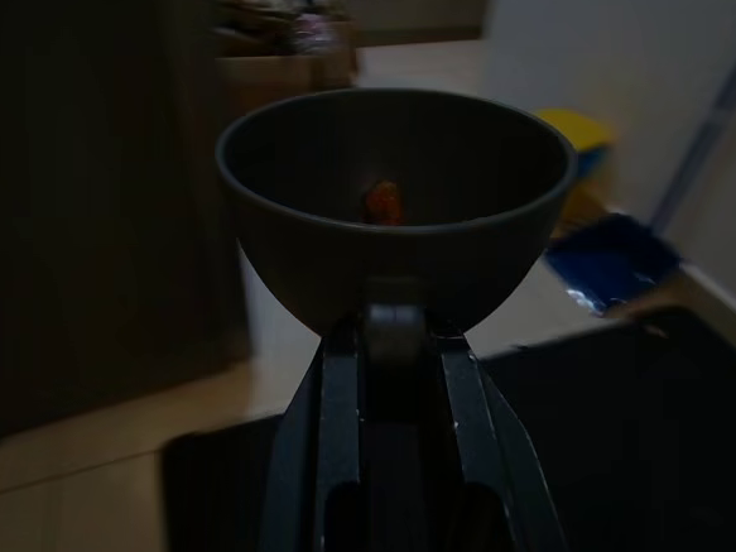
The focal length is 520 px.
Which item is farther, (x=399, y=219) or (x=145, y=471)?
(x=145, y=471)

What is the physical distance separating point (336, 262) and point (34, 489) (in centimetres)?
104.6

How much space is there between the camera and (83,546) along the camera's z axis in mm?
829

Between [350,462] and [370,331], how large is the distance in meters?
0.03

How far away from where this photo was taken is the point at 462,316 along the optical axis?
11.5cm

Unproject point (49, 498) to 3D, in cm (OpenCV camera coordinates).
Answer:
(-55.1, 38.5, 88.1)

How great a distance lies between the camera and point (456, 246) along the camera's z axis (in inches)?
4.00

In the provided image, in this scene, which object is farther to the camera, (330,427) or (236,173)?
(236,173)

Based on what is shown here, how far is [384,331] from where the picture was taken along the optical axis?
9.2 centimetres

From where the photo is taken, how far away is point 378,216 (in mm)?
162

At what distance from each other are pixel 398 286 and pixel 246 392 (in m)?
1.01

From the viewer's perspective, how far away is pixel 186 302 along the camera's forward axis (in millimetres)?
867

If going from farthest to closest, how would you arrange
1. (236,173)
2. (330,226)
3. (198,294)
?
(198,294) → (236,173) → (330,226)

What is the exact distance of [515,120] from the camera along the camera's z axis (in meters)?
0.16

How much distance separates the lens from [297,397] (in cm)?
8.0

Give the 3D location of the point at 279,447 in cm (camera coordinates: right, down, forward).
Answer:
(-1.2, 2.4, 7.2)

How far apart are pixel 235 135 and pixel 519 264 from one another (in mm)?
84

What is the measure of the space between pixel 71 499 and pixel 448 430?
3.375 ft

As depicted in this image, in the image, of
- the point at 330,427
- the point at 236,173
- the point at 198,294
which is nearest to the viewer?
the point at 330,427

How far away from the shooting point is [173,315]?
872 mm

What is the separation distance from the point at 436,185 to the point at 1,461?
1.08m

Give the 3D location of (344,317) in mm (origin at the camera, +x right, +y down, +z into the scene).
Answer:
(-4, 8, 96)
